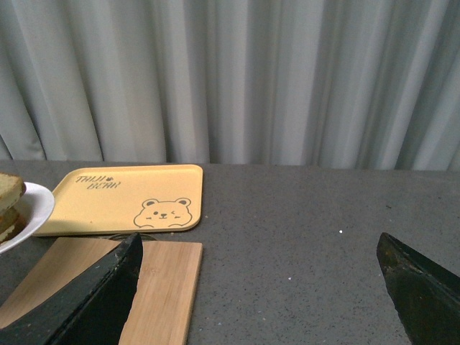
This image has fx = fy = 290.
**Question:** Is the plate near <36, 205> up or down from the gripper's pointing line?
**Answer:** down

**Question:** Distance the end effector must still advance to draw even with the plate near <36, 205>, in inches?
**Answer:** 9 in

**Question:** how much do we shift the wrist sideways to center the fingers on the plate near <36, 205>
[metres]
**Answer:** 0.27 m to the left

